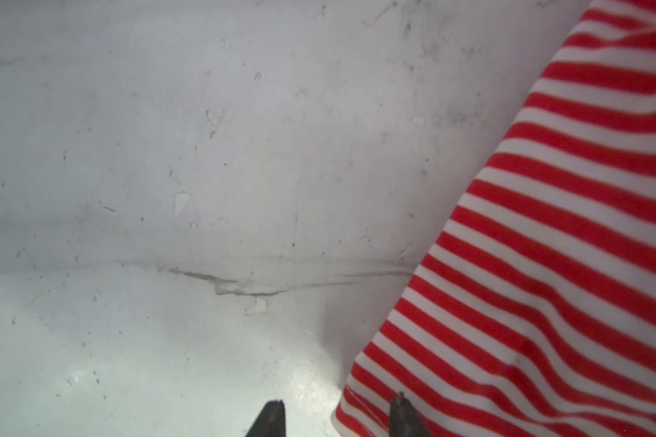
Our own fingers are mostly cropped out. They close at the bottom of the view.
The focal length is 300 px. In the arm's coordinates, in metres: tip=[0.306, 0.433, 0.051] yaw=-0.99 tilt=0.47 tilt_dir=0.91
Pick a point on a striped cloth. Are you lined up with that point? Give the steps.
Striped cloth: at (567, 342)
Going straight down, the gripper lands at: (341, 396)
Gap right in the image ≈ 0.066 m
Gap up in the image ≈ 0.026 m
Image right, in the arm's axes = (cos(yaw), sin(yaw)) = (cos(-0.99), sin(-0.99)) = (0.549, -0.836)
Image up, in the arm's axes = (-sin(yaw), cos(yaw)) = (0.836, 0.549)
Move = gap right × image right + gap up × image up = 0.066 × (0.549, -0.836) + 0.026 × (0.836, 0.549) = (0.058, -0.041) m
Target = tip + move = (0.306, 0.433) + (0.058, -0.041) = (0.364, 0.392) m
Distance to move = √(0.058² + (-0.041)²) = 0.071 m
Lined up (within 0.02 m)? 0.071 ≥ 0.02, so no
